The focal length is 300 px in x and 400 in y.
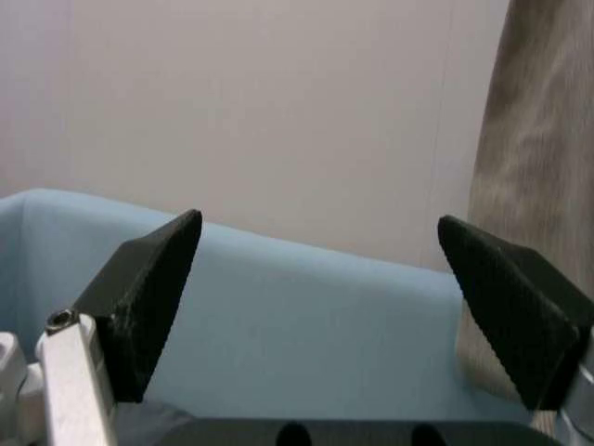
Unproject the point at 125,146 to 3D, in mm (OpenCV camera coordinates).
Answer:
(-329, -115, 585)

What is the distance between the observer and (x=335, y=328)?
357mm

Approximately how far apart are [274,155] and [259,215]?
79 mm

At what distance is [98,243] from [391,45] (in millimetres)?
506

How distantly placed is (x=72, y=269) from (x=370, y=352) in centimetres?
47.1

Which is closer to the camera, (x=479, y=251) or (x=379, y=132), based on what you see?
(x=479, y=251)

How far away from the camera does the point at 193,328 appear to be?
413 mm

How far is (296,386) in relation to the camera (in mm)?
370

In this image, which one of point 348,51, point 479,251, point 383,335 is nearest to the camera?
point 479,251

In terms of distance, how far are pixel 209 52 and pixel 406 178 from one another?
37.4 cm

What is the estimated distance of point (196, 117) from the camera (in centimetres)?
54.3

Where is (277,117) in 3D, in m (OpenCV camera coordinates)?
(-0.027, -0.134, 0.502)

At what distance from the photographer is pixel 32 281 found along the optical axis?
0.511 metres

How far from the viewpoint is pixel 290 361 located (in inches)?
14.64

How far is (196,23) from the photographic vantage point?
1.767 ft

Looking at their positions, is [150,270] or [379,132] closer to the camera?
[150,270]

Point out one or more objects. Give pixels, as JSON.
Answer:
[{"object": "garment", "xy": [537, 168]}]

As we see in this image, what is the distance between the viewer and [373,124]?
1.514 ft
